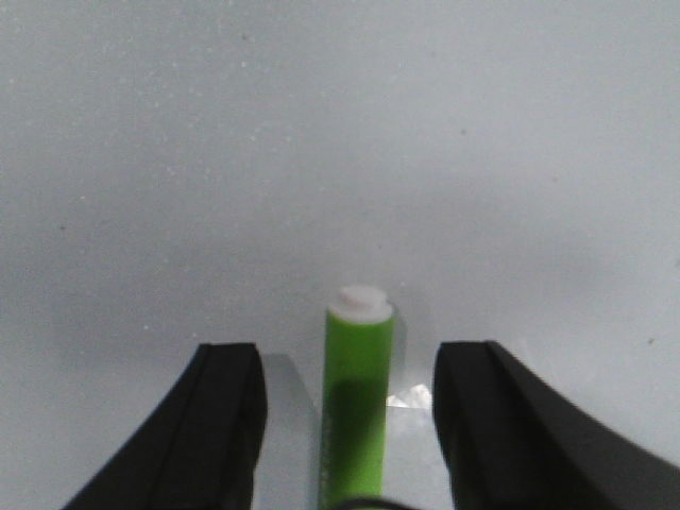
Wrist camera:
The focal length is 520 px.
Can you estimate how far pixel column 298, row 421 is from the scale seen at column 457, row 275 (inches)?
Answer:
I can't spot any scale.
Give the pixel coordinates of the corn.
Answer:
This photo doesn't show any corn.
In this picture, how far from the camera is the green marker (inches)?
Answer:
4.7 inches
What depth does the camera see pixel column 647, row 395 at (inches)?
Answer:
5.3 inches
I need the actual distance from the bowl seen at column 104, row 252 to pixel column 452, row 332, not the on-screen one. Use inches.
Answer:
No bowl in view, so I can't say.
